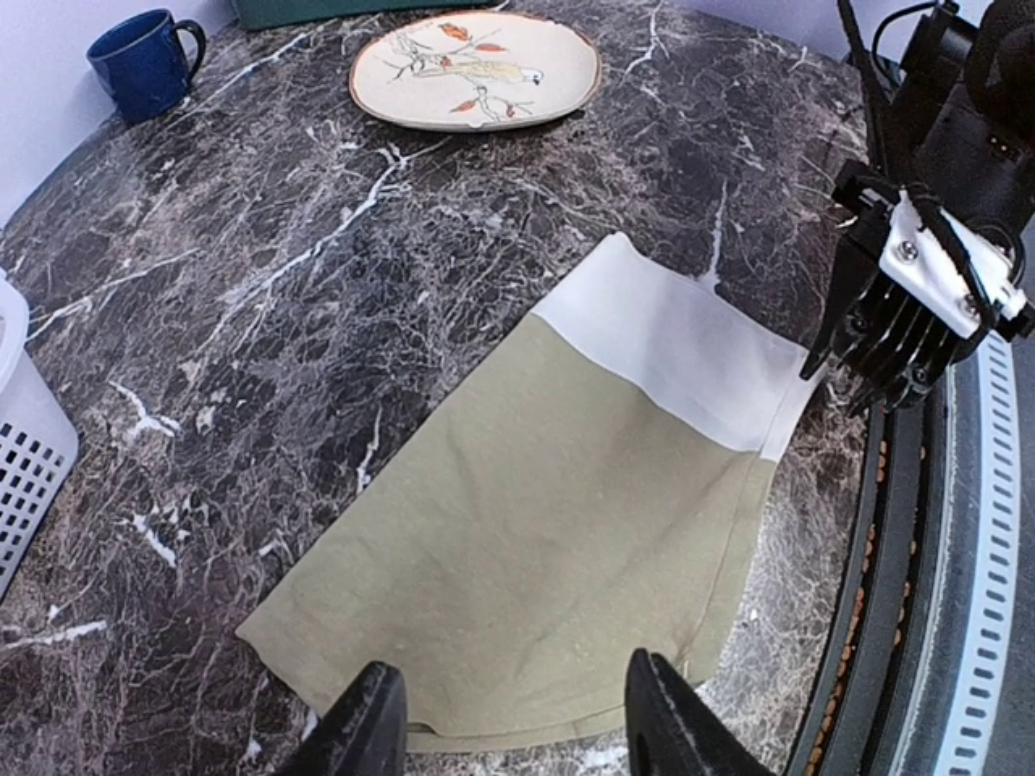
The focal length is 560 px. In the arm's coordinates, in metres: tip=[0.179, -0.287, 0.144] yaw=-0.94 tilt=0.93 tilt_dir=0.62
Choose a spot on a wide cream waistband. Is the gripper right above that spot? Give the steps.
Wide cream waistband: at (676, 348)
Where the gripper would land: (511, 678)
Error right in the picture ≈ 0.089 m
Error up in the picture ≈ 0.158 m
Picture right, in the arm's axes = (cos(yaw), sin(yaw)) = (cos(-0.94), sin(-0.94)) = (0.590, -0.808)
Picture up, in the arm's axes = (-sin(yaw), cos(yaw)) = (0.808, 0.590)
Move = error right · picture right + error up · picture up = 0.089 · (0.590, -0.808) + 0.158 · (0.808, 0.590) = (0.180, 0.021) m
New position = tip + move = (0.179, -0.287) + (0.180, 0.021) = (0.359, -0.266) m
Distance to move = √(0.180² + 0.021²) = 0.181 m
Lined up (within 0.02 m)? 0.181 ≥ 0.02, so no
